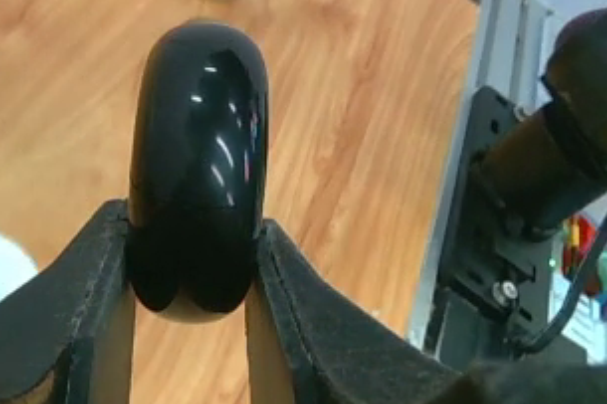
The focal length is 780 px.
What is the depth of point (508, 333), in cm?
41.7
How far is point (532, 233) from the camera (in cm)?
46.8
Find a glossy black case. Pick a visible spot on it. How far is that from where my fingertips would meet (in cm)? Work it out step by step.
Where the fingertips would meet: at (189, 227), depth ≈ 14.9 cm
Glossy black case: at (200, 168), depth ≈ 10.9 cm
Ahead = object depth - fingertip depth = 10.9 - 14.9 = -4.0 cm
Right of the fingertips ≈ 0.2 cm
Down from the fingertips ≈ -1.3 cm
Total distance = √(ahead² + right² + down²) = √((-4.0)² + 0.2² + (-1.3)²) = 4.2 cm
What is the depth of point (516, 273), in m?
0.444
